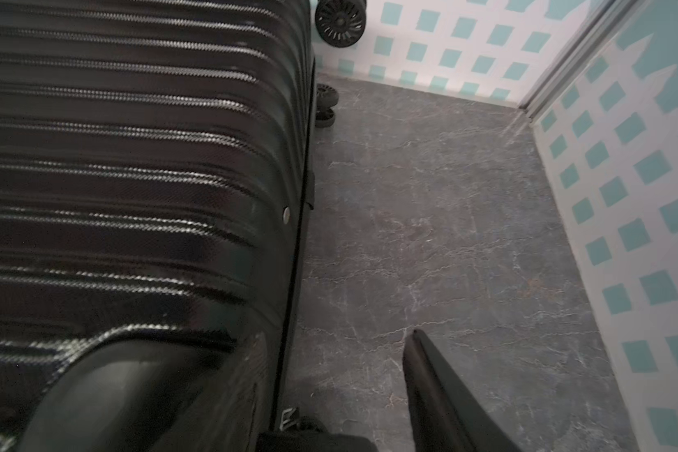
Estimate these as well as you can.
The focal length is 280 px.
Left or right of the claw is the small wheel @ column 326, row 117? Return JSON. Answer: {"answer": "left"}
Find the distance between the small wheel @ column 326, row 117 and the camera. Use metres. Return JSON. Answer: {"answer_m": 0.439}
